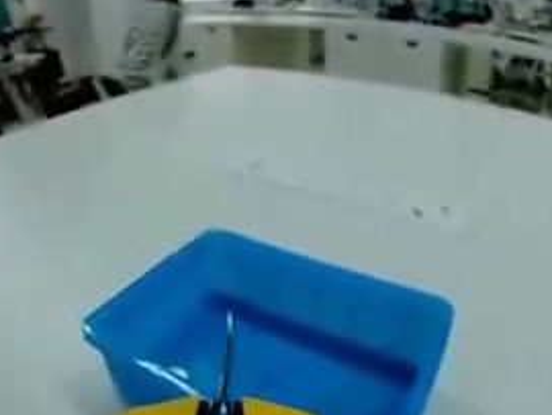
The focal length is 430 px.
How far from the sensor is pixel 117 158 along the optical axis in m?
0.546

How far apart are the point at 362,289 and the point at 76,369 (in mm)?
183

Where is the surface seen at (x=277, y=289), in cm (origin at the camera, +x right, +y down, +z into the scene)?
(0.1, 5.3, 27.6)

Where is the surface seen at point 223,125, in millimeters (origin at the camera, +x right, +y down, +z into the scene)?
(-80, -128, 664)

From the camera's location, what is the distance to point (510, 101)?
13.113 feet

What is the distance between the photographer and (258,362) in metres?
0.252

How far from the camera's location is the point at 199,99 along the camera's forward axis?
0.819 metres

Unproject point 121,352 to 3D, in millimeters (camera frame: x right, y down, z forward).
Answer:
(-75, 73, 197)

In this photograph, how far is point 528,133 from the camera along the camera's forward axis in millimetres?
664

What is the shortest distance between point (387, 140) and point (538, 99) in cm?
428.7

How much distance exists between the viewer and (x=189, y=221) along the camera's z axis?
15.98 inches

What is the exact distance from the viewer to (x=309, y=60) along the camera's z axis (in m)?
4.082

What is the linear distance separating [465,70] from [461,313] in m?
3.237

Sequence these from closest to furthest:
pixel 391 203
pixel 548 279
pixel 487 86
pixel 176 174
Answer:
pixel 548 279 < pixel 391 203 < pixel 176 174 < pixel 487 86

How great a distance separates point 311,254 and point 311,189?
12.1cm

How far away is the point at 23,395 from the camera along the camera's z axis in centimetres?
21.2

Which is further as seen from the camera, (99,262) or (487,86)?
(487,86)

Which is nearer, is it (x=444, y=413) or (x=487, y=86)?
(x=444, y=413)

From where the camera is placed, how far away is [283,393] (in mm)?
232

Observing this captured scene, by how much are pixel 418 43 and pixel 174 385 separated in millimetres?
2618

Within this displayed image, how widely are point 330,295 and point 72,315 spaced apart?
182 millimetres

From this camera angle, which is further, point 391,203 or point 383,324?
point 391,203

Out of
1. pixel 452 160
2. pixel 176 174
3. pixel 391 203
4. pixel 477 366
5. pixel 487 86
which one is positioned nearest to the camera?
pixel 477 366
